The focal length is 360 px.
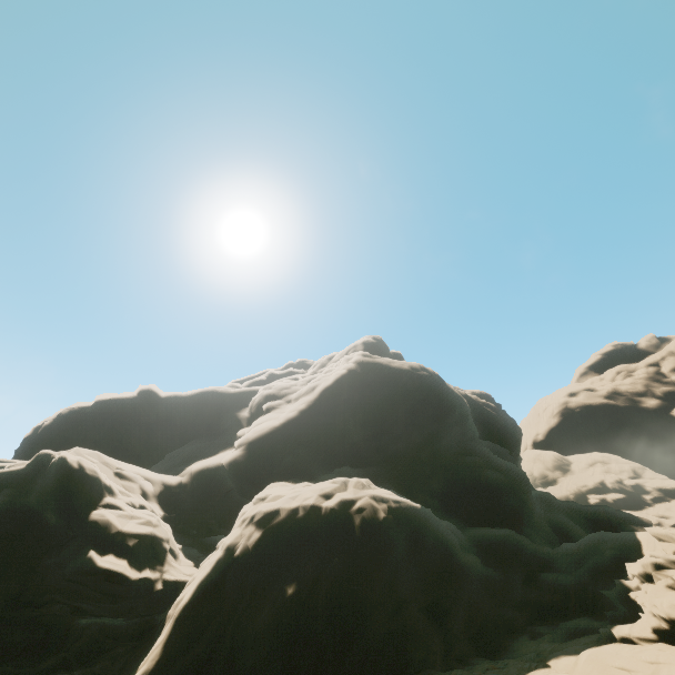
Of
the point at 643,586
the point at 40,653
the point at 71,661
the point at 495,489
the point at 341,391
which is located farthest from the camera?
the point at 341,391

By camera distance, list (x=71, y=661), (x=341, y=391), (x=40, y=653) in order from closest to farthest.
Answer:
(x=40, y=653), (x=71, y=661), (x=341, y=391)

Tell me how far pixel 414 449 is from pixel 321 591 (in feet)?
60.6

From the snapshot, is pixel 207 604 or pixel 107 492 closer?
pixel 207 604

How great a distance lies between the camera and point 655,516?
55.6m

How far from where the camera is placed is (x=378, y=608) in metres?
12.6

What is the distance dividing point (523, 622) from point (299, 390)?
82.0 feet

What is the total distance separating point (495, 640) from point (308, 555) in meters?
8.82

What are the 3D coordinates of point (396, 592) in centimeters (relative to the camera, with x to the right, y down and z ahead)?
(227, 979, 1358)

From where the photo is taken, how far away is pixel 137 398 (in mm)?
40623

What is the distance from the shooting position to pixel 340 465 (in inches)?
1075

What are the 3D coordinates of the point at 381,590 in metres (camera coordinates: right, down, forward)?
(1.61, 9.32, 13.04)

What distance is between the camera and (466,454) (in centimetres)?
3104

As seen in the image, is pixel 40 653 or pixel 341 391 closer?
pixel 40 653

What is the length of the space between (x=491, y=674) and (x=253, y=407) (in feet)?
92.6

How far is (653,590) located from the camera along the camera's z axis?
37.6 ft

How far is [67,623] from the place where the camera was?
13.9 m

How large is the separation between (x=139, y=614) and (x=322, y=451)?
14.8 meters

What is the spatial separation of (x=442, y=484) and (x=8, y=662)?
2442cm

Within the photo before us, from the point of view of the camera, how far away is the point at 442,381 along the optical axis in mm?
35854

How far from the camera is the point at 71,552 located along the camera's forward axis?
13712 millimetres

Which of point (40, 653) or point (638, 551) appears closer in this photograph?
point (40, 653)

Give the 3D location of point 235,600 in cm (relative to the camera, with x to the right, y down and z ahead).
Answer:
(-376, 985, 1338)
